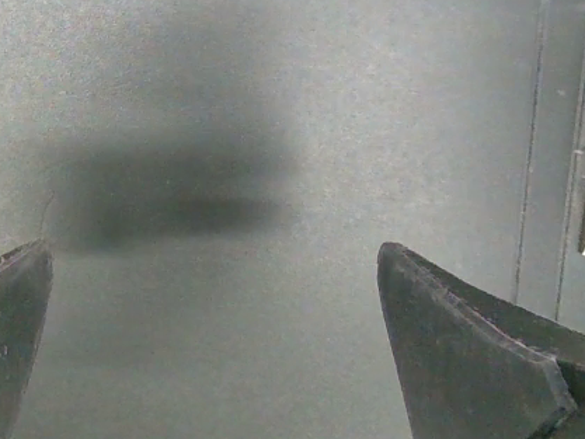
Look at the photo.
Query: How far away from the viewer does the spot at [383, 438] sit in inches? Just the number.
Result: 9.6
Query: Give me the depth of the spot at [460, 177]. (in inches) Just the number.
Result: 8.1
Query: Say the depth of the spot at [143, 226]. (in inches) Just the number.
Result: 7.4
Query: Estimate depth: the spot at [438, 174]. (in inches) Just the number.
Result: 8.0
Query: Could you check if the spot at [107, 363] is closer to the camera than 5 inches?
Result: no
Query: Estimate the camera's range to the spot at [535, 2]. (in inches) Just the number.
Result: 7.5
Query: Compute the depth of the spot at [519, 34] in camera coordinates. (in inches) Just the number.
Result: 7.6
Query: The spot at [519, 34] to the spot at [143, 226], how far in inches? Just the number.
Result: 5.7
